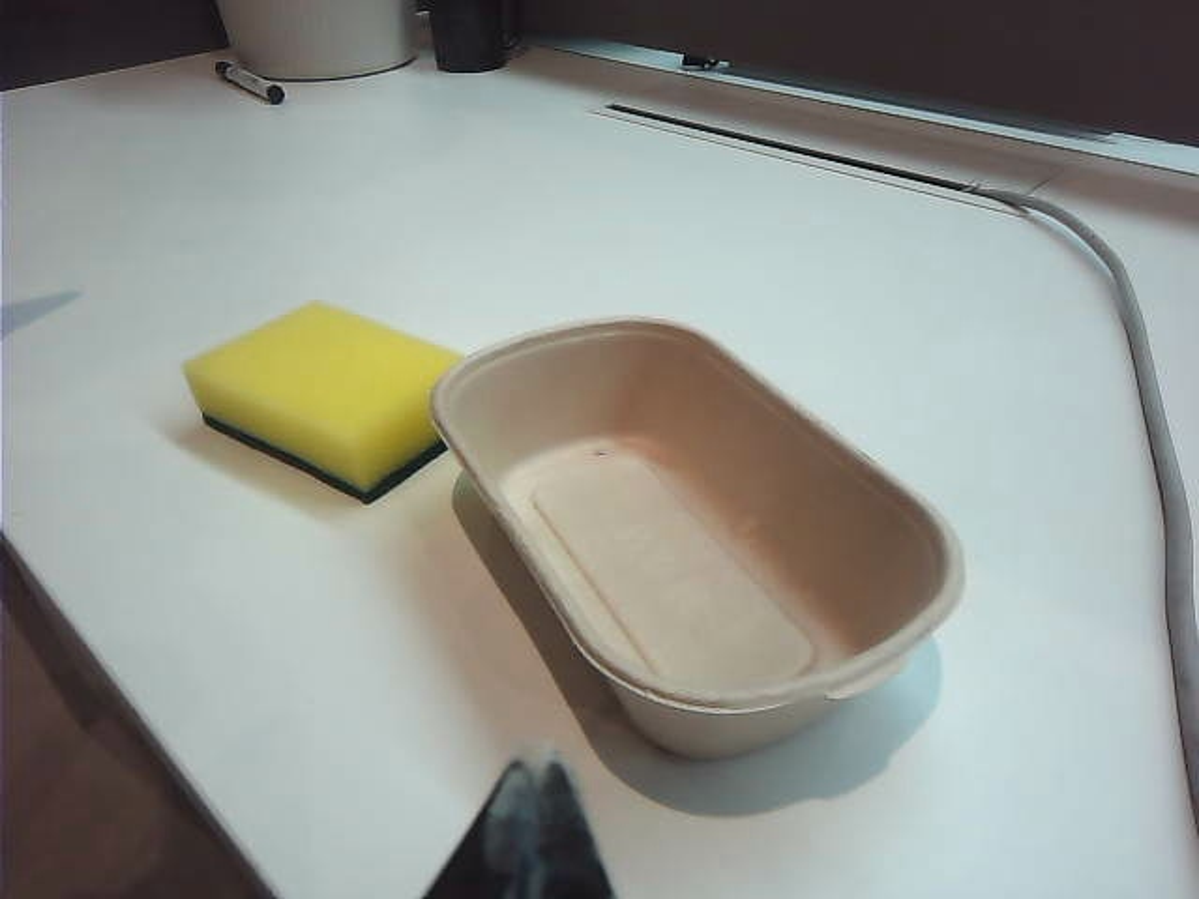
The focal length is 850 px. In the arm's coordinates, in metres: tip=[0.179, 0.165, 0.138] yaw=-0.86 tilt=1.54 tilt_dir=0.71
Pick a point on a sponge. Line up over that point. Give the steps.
Sponge: at (323, 394)
Going straight down, the gripper lands: below the image
Gap right in the image ≈ -0.115 m
Gap up in the image ≈ 0.232 m
Image right, in the arm's axes = (cos(yaw), sin(yaw)) = (cos(-0.86), sin(-0.86)) = (0.652, -0.758)
Image up, in the arm's axes = (-sin(yaw), cos(yaw)) = (0.758, 0.652)
Move = gap right × image right + gap up × image up = -0.115 × (0.652, -0.758) + 0.232 × (0.758, 0.652) = (0.101, 0.238) m
Goal = tip + move = (0.179, 0.165) + (0.101, 0.238) = (0.280, 0.403) m
Length of the move = √(0.101² + 0.238²) = 0.259 m
Lined up already (within 0.02 m)? 0.259 ≥ 0.02, so no
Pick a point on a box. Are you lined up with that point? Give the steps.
Box: at (697, 530)
Going straight down, the gripper lands: below the image
Gap right in the image ≈ 0.030 m
Gap up in the image ≈ 0.185 m
Image right, in the arm's axes = (cos(yaw), sin(yaw)) = (cos(-0.86), sin(-0.86)) = (0.652, -0.758)
Image up, in the arm's axes = (-sin(yaw), cos(yaw)) = (0.758, 0.652)
Move = gap right × image right + gap up × image up = 0.030 × (0.652, -0.758) + 0.185 × (0.758, 0.652) = (0.160, 0.098) m
Goal = tip + move = (0.179, 0.165) + (0.160, 0.098) = (0.339, 0.263) m
Length of the move = √(0.160² + 0.098²) = 0.188 m
Lined up (within 0.02 m)? 0.188 ≥ 0.02, so no
